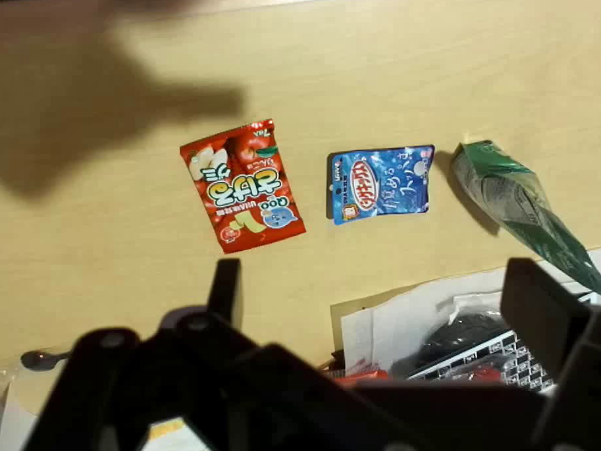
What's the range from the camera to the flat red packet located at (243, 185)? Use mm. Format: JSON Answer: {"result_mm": 524}
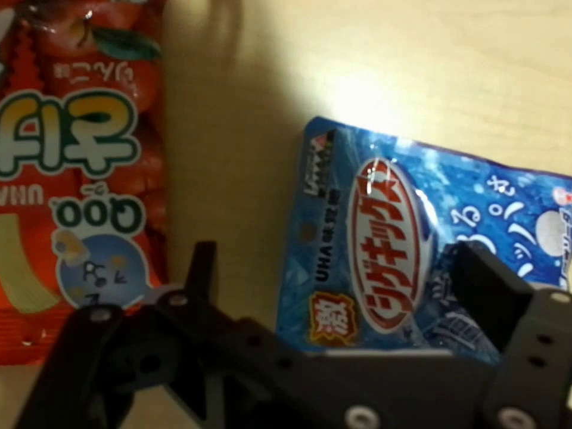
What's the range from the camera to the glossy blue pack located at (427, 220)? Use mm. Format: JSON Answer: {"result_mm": 165}
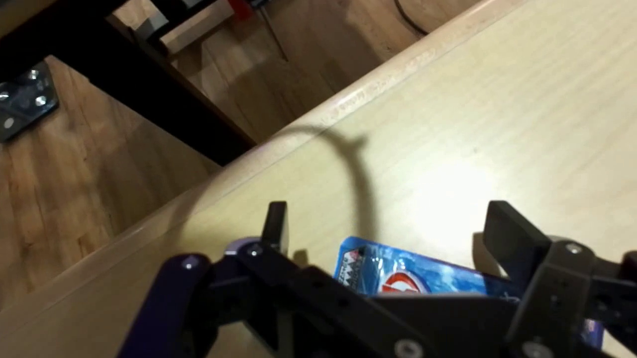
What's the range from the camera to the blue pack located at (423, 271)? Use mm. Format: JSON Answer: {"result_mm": 171}
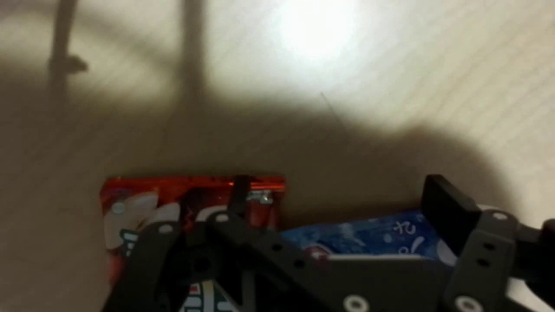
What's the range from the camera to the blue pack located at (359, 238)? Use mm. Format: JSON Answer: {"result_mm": 170}
